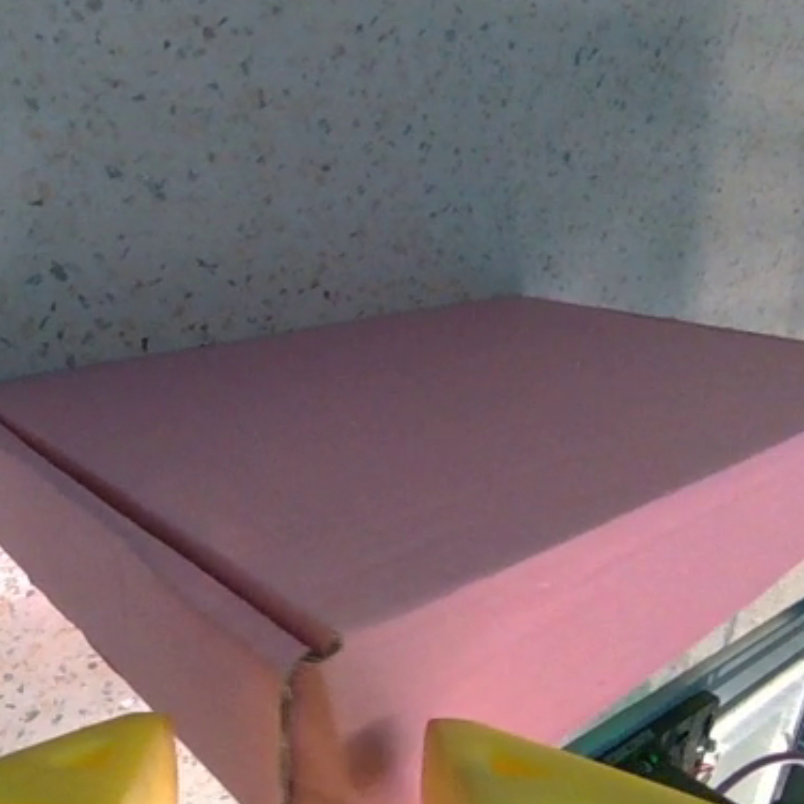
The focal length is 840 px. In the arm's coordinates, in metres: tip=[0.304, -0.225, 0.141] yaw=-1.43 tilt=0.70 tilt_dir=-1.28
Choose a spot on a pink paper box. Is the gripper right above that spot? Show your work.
Pink paper box: at (332, 539)
Where the gripper would land: (297, 760)
Gap right in the image: about 0.013 m
Gap up in the image: about 0.020 m
Image right, in the arm's axes = (cos(yaw), sin(yaw)) = (cos(-1.43), sin(-1.43)) = (0.140, -0.990)
Image up, in the arm's axes = (-sin(yaw), cos(yaw)) = (0.990, 0.140)
Move = gap right * image right + gap up * image up = 0.013 * (0.140, -0.990) + 0.020 * (0.990, 0.140) = (0.022, -0.010) m
New position = tip + move = (0.304, -0.225) + (0.022, -0.010) = (0.326, -0.235) m
Distance to move = sqrt(0.022^2 + (-0.010)^2) = 0.024 m
Lined up (within 0.02 m)? 0.024 >= 0.02, so no
